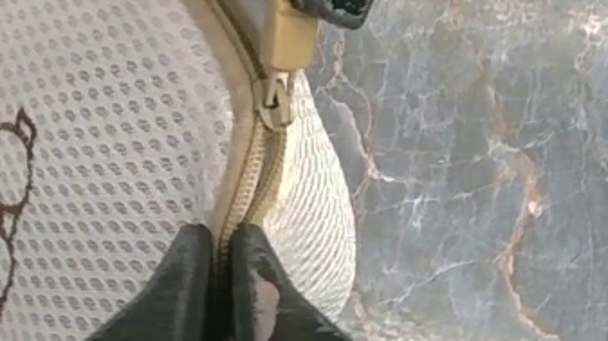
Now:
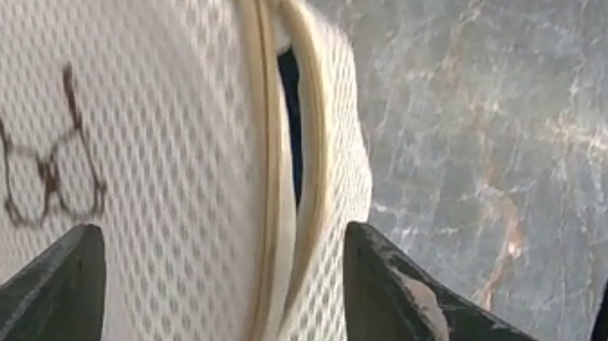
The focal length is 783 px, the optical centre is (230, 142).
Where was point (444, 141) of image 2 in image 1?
[450, 101]
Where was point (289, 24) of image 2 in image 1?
moved
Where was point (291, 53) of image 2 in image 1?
moved
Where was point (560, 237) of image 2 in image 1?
[583, 190]
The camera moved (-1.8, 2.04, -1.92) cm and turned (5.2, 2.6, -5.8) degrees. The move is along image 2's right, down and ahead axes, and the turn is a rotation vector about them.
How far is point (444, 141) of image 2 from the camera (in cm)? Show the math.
Match in image 1: (450, 101)
Lens distortion: small
Corrected for the turn = (450, 101) rotated by (-5.2, -2.6, 5.8) degrees = (412, 192)
Shift in y = 192 − 141 = 51 px
Pixels from centre = 192 − 142 = 50 px
Depth = (focal length × move down − pixels from centre × move ahead) / shift = (783 × 2.04 − 50 × (-1.92)) / 51 = (1597.32 − (-96)) / 51 = 1693.32 / 51 = 33.2 cm
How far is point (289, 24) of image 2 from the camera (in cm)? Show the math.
Match in image 1: it moved, so can't triangulate
Depth by eye ≈ 15.5 cm
